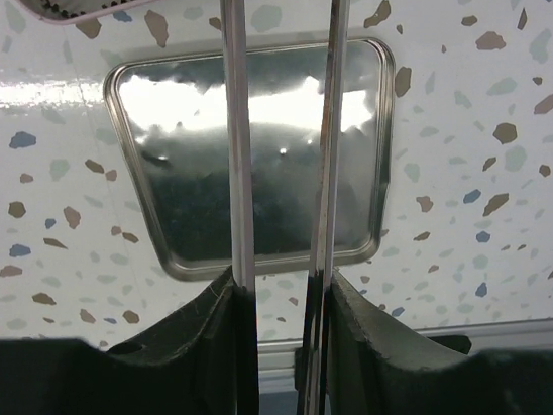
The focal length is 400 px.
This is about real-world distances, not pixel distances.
Kindly provide the distance between the spot at [436, 9] and the spot at [310, 52].
About 0.083 metres apart.
From the camera, how far is the spot at [116, 296]?
That's 0.364 metres.
What's the camera's distance to the spot at [436, 9]?
Somewhere near 0.251 metres.
